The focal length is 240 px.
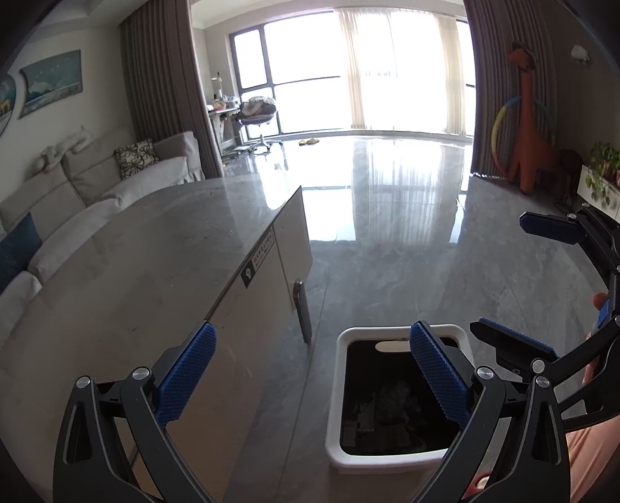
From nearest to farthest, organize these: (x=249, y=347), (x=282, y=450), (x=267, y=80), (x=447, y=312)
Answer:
(x=249, y=347) → (x=282, y=450) → (x=447, y=312) → (x=267, y=80)

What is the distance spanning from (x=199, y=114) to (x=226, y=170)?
36.36 inches

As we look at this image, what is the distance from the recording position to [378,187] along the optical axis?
152.8 cm

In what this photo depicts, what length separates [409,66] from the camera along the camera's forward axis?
2516mm

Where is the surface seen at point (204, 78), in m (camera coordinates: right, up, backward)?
(-1.682, 2.797, -2.809)

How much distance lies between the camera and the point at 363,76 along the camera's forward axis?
9.183 feet

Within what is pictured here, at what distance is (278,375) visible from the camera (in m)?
0.584

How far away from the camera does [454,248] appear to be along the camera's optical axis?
905mm

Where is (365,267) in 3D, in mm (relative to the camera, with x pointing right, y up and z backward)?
(211, -58, -892)

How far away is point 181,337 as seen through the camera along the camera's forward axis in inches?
8.44

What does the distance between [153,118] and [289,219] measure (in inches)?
97.30

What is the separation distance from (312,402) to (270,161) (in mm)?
2519

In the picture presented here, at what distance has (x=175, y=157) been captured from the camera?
1.711 metres

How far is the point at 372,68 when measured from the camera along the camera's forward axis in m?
2.690

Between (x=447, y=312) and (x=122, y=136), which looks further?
(x=122, y=136)

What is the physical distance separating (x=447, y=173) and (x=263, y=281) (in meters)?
1.953

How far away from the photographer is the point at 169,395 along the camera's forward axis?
0.063m

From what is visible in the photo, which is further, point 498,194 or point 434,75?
point 434,75

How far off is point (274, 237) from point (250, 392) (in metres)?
0.250

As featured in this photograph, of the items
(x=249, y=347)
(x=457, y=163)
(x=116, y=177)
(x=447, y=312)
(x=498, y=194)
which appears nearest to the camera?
(x=249, y=347)

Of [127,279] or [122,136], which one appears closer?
[127,279]

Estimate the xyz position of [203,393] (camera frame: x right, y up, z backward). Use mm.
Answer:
(-114, -150, -205)

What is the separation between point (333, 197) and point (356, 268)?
2.337 feet
